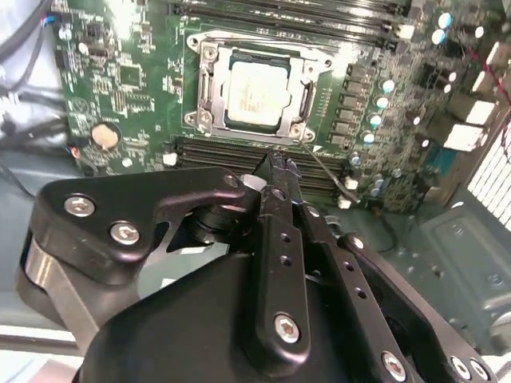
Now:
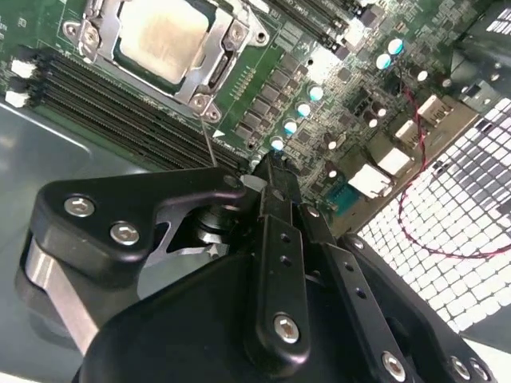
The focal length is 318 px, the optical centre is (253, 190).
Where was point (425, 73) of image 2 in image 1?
[480, 28]
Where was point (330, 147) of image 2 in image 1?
[416, 122]
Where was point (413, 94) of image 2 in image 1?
[476, 49]
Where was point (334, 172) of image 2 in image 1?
[426, 141]
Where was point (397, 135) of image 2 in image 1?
[474, 89]
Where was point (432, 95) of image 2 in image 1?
[495, 43]
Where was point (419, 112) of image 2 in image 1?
[488, 62]
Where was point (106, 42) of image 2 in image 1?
[217, 116]
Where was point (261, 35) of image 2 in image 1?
[327, 61]
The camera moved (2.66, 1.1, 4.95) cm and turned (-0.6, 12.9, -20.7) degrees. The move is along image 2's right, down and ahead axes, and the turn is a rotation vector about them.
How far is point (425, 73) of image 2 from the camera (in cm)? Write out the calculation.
Match in image 1: (480, 28)
Lens distortion: small
With the camera's turn undone = (480, 28) rotated by (0.6, -12.9, 20.7) degrees = (423, 113)
Shift in y = 113 - 73 = 40 px
Pixels from centre = 113 - 190 = -77 px
Depth = (focal length * move down - pixels from centre * move ahead) / shift = (318 * 1.1 - (-77) * 4.95) / 40 = (349.8 - (-381.15)) / 40 = 730.95 / 40 = 18.3 cm
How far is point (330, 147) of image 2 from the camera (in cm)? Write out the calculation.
Match in image 1: (416, 122)
Lens distortion: small
With the camera's turn undone = (416, 122) rotated by (0.6, -12.9, 20.7) degrees = (348, 169)
Shift in y = 169 - 147 = 22 px
Pixels from centre = 169 - 190 = -21 px
Depth = (focal length * move down - pixels from centre * move ahead) / shift = (318 * 1.1 - (-21) * 4.95) / 22 = (349.8 - (-103.95)) / 22 = 453.75 / 22 = 20.6 cm
